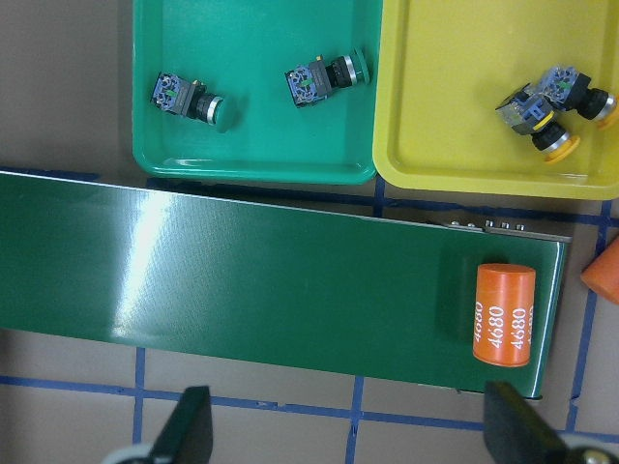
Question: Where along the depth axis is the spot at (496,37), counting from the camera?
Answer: approximately 45.1 centimetres

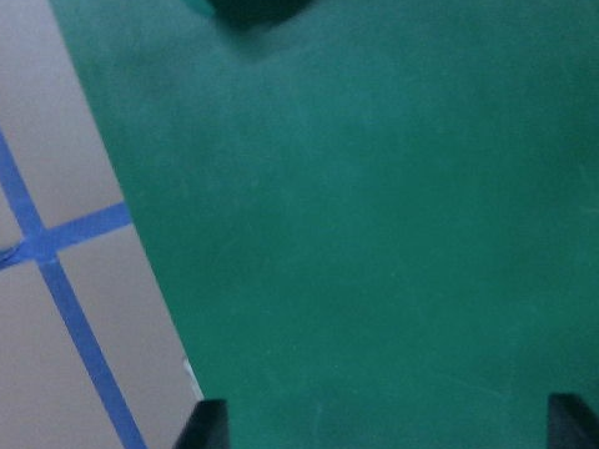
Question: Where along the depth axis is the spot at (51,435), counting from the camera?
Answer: approximately 27.8 centimetres

